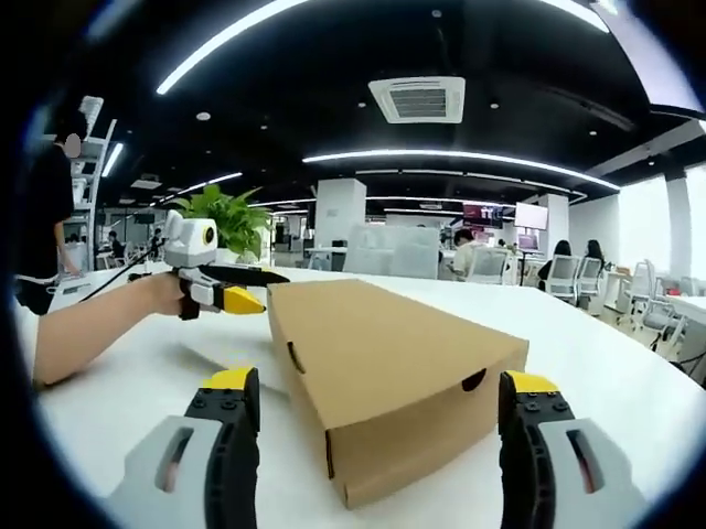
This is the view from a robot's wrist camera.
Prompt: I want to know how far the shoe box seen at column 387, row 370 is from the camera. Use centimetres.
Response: 11.5 centimetres

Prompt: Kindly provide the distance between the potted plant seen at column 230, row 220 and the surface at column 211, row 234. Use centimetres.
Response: 41.5 centimetres

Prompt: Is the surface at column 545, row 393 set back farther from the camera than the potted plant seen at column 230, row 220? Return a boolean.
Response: false

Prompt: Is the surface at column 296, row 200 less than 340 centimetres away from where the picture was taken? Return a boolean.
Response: false

